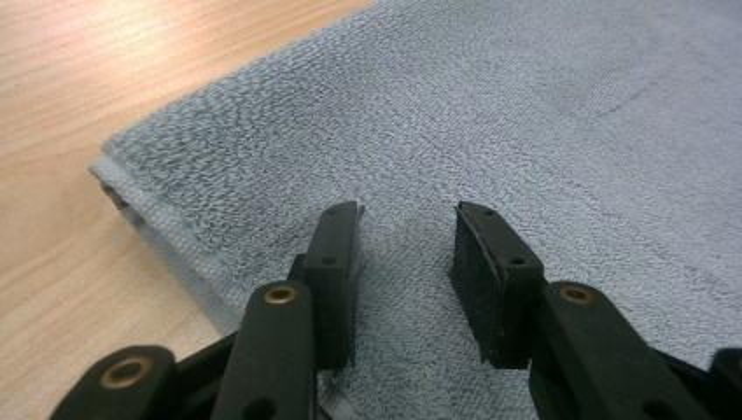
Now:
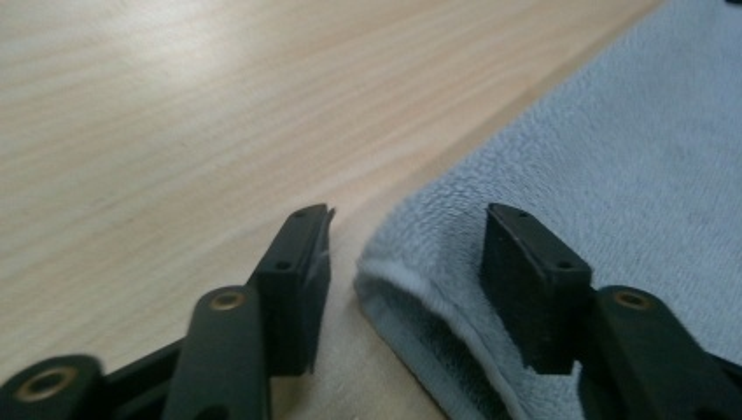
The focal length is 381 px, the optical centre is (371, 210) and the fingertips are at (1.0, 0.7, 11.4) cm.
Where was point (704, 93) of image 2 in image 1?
[527, 15]
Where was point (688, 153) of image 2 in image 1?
[495, 65]
